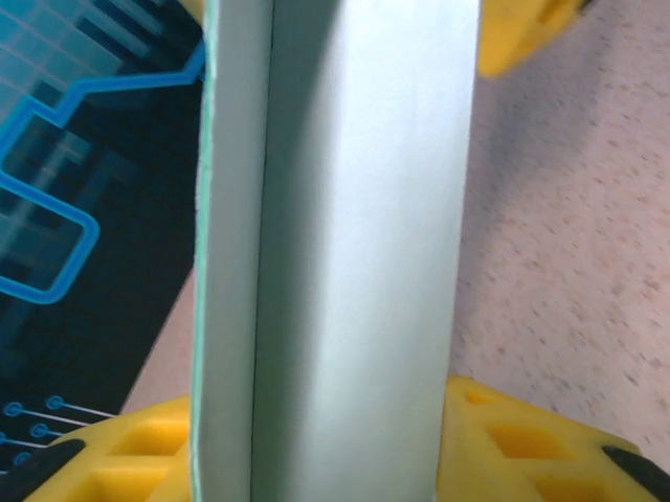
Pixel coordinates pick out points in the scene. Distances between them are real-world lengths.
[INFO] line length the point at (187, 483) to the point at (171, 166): 63.5 centimeters.
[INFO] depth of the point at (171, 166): 62.3 centimeters.
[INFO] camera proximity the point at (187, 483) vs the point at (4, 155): The point at (187, 483).
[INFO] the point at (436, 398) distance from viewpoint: 6.4 centimeters.
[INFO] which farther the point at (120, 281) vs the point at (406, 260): The point at (120, 281).
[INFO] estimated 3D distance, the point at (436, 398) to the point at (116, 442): 5.0 centimeters.
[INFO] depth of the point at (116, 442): 6.3 centimeters.
